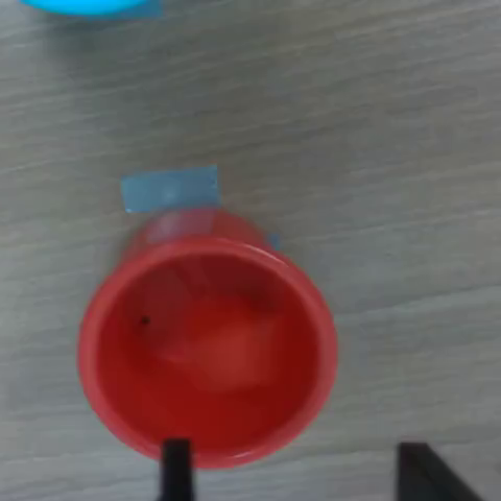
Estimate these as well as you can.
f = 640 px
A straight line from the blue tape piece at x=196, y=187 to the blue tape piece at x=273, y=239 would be 4.4 cm long.
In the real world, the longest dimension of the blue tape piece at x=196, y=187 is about 4.3 cm.
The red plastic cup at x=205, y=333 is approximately 9.1 cm in width.
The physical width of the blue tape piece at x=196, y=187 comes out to 1.7 cm.
